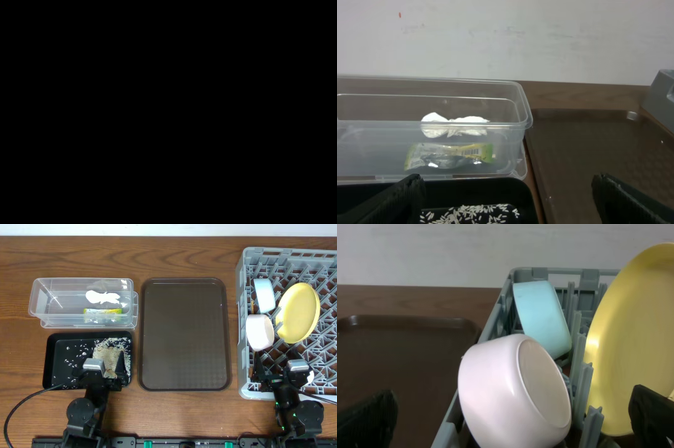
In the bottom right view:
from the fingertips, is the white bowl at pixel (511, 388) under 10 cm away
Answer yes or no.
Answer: Yes.
